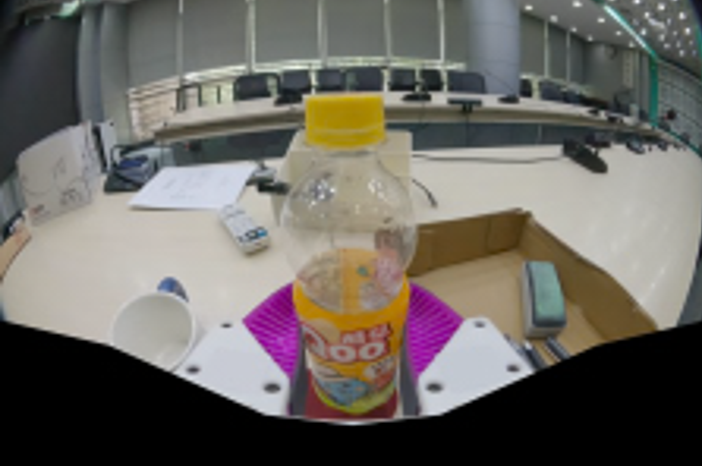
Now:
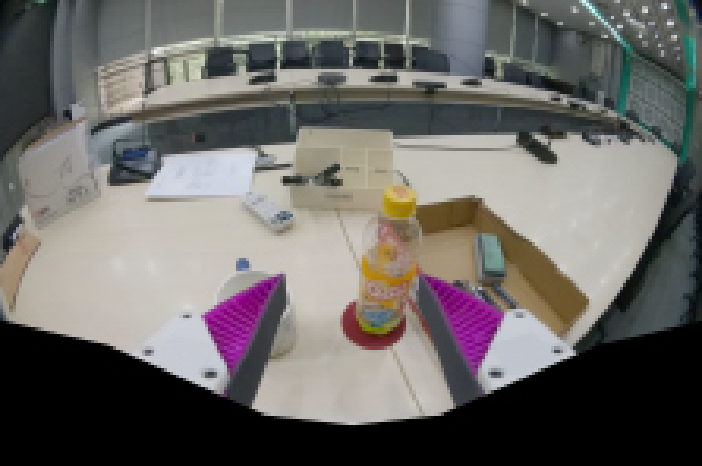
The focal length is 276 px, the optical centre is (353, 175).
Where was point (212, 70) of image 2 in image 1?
[244, 96]
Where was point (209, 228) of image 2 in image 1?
[176, 242]
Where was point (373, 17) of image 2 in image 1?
[407, 42]
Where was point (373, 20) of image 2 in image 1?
[407, 46]
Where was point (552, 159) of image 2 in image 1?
[602, 167]
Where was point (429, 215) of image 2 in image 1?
[458, 237]
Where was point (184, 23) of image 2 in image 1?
[216, 49]
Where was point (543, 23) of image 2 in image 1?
[573, 39]
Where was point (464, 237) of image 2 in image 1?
[506, 268]
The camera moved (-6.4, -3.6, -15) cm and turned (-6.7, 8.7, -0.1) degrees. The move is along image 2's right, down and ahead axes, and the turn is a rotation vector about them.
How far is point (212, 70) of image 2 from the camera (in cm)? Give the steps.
Match in image 1: (244, 96)
Lens distortion: too large to triangulate
Estimated depth ≈ 387.2 cm
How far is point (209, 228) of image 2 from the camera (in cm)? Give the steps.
Match in image 1: (176, 242)
Lens distortion: too large to triangulate
Estimated depth ≈ 49.4 cm
